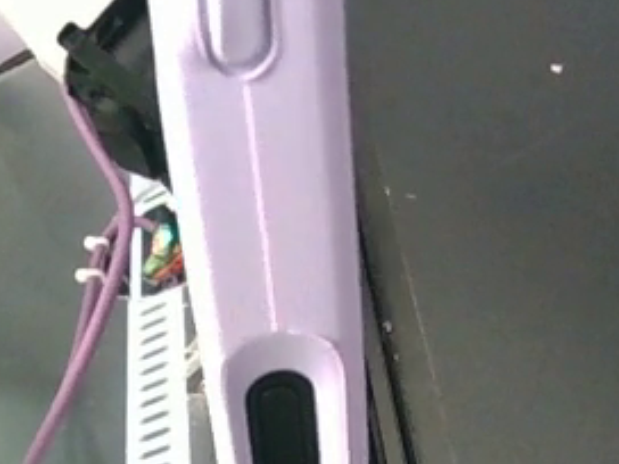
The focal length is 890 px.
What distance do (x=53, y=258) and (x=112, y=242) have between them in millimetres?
55

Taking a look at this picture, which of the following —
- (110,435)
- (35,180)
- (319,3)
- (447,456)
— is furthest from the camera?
(35,180)

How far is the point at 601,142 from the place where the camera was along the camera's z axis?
0.458 meters

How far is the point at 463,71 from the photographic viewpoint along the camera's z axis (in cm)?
53.7

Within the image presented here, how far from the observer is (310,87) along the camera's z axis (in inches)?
2.51

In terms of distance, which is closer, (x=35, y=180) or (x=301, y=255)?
(x=301, y=255)

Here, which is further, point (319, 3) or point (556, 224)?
point (556, 224)

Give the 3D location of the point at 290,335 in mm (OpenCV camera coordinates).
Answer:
(-2, 8, 68)

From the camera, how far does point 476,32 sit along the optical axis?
554 mm

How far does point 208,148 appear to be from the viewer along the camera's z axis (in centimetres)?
6.5

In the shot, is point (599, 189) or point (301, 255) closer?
point (301, 255)

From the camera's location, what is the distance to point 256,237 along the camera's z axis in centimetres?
6.6

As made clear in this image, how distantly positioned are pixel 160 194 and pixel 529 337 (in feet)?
0.927

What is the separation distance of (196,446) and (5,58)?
1.663 feet

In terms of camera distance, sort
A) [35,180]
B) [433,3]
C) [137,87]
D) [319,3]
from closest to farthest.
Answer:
[319,3] < [137,87] < [433,3] < [35,180]

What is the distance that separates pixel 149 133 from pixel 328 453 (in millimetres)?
375

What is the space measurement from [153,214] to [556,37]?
0.267m

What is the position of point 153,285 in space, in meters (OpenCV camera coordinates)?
(-0.094, 0.033, 0.537)

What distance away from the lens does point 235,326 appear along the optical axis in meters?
0.068

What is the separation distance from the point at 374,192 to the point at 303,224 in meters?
0.446

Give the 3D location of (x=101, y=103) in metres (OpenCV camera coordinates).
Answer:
(-0.099, -0.060, 0.428)

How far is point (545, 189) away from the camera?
0.455 meters

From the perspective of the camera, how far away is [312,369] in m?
0.069
